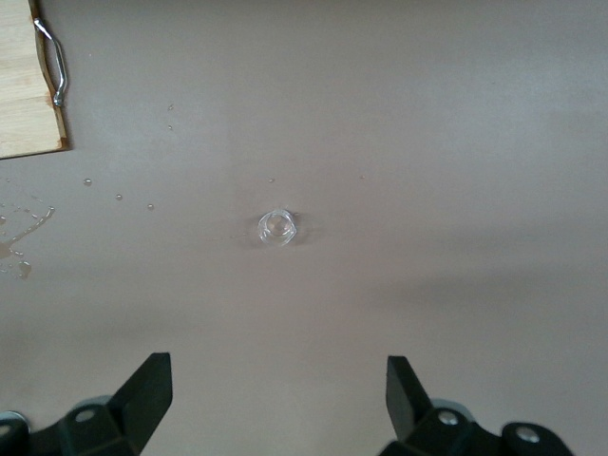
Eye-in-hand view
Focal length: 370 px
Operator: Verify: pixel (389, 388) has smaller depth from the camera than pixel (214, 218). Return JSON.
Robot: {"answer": true}
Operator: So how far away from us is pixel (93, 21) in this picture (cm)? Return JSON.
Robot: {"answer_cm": 52.2}
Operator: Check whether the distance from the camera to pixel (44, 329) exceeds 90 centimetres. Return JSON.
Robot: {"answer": false}
